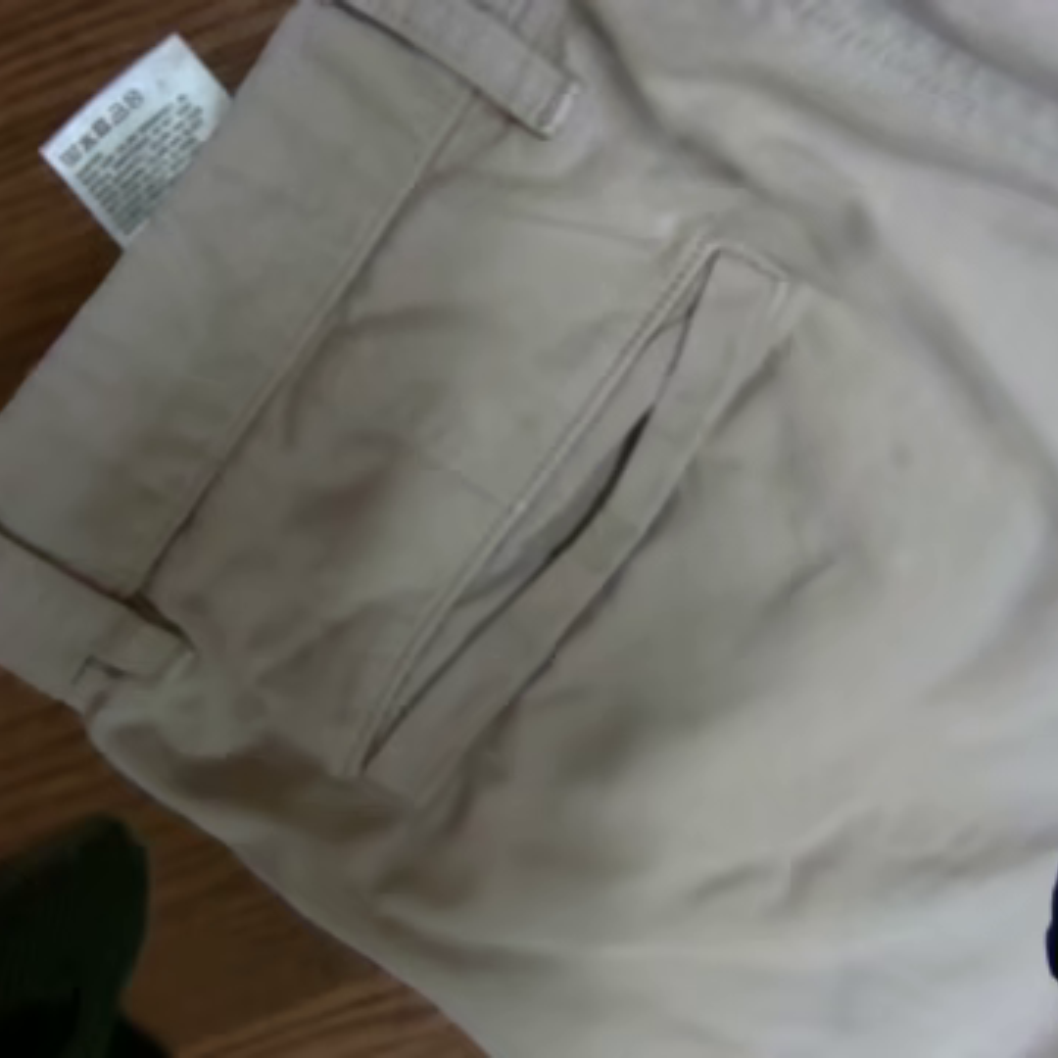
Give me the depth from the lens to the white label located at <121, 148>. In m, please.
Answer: approx. 0.194 m
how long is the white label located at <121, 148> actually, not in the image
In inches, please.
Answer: approx. 1.4 in
